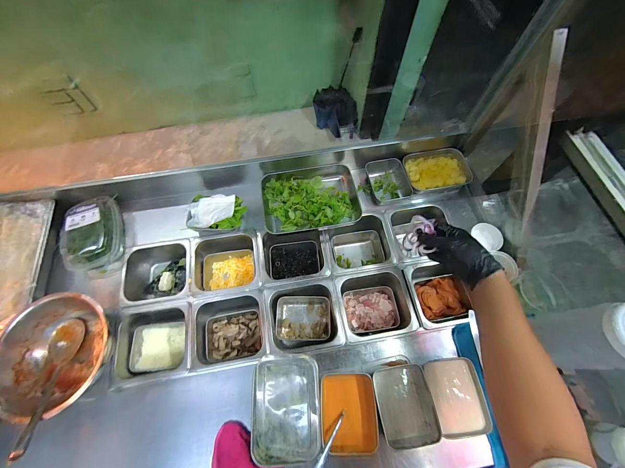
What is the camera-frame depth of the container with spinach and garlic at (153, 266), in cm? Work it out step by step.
Opposite edges: (123, 273), (188, 273)
True size across the line of sight ≈ 17.8 cm
Size in pixels = 188 − 123 = 65 px
Focal length ≈ 270 px
Depth = focal length × true size / size in pixels = 270 × 17.8 / 65 = 73.9 cm
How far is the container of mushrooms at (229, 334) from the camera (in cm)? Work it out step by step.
Opposite edges: (230, 298), (230, 361)
True size across the line of sight ≈ 15.4 cm
Size in pixels = 361 − 298 = 63 px
Depth = focal length × true size / size in pixels = 270 × 15.4 / 63 = 66.0 cm
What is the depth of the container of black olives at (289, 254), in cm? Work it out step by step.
Opposite edges: (259, 254), (329, 254)
True size across the line of sight ≈ 19.4 cm
Size in pixels = 329 − 259 = 70 px
Depth = focal length × true size / size in pixels = 270 × 19.4 / 70 = 74.8 cm
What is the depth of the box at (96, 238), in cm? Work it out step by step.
Opposite edges: (94, 197), (94, 272)
True size across the line of sight ≈ 19.2 cm
Size in pixels = 272 − 197 = 75 px
Depth = focal length × true size / size in pixels = 270 × 19.2 / 75 = 69.1 cm
